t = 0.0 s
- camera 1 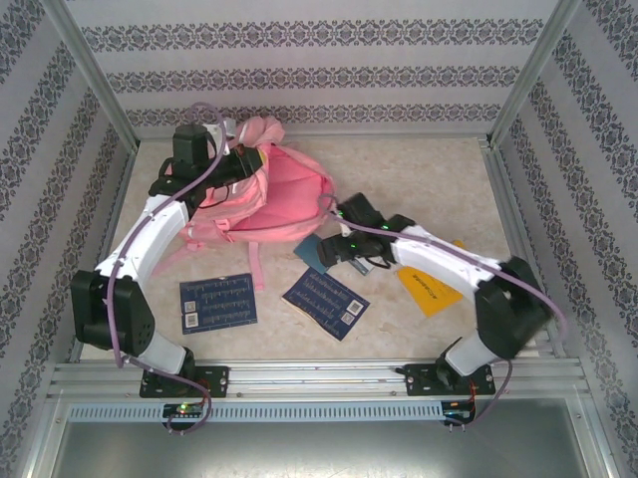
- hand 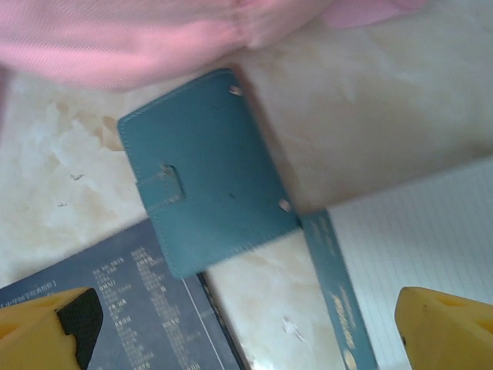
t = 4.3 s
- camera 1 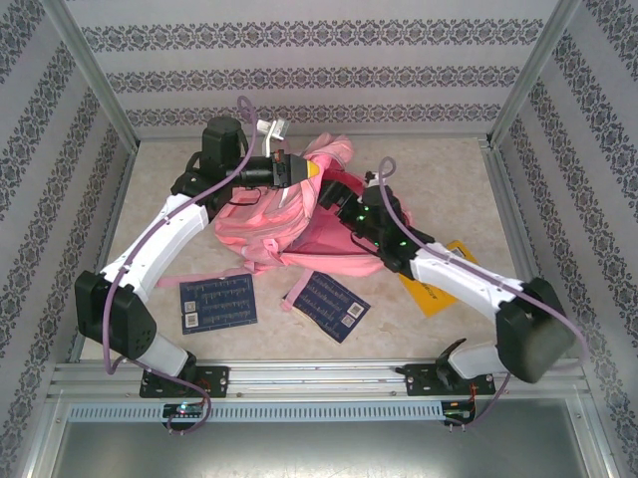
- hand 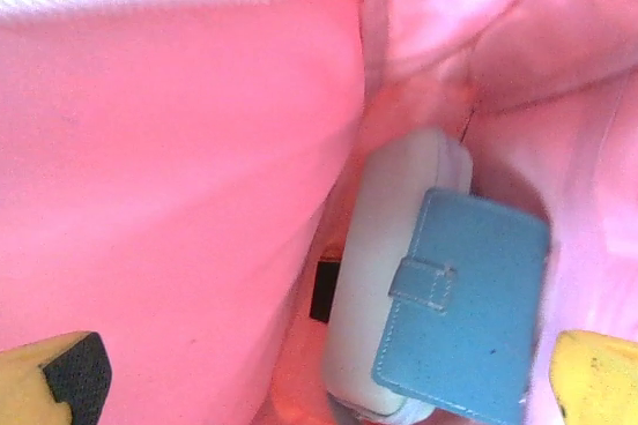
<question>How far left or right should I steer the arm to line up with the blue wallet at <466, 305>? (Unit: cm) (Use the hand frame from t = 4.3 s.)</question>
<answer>Right 6.7 cm</answer>
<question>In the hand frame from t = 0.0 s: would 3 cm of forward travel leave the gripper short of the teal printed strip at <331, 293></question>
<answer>Yep</answer>
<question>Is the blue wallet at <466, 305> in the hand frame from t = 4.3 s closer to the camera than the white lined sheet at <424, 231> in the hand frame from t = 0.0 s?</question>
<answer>Nope</answer>
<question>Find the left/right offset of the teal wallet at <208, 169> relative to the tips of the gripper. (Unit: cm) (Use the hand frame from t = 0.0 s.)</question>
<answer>Left 2.2 cm</answer>
